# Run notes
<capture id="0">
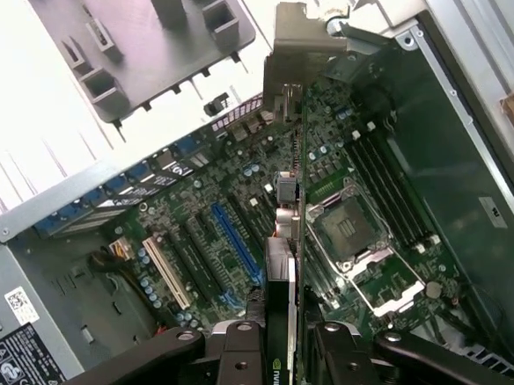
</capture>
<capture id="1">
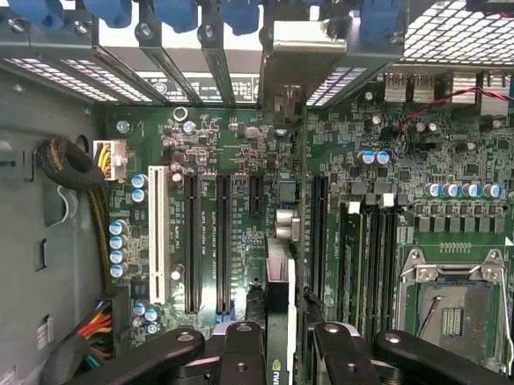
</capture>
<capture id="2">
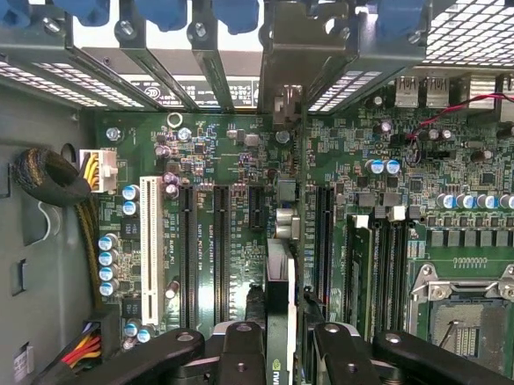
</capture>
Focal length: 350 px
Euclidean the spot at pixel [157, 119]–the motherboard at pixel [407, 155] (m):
0.15
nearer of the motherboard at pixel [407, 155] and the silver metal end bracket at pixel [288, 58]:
silver metal end bracket
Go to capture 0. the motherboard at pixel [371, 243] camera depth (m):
0.39
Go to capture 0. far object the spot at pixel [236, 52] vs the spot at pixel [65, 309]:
spot at pixel [236, 52]
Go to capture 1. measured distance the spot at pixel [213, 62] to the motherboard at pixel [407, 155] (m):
0.15
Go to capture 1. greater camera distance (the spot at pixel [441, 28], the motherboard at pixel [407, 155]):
motherboard at pixel [407, 155]
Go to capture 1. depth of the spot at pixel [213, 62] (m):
0.13
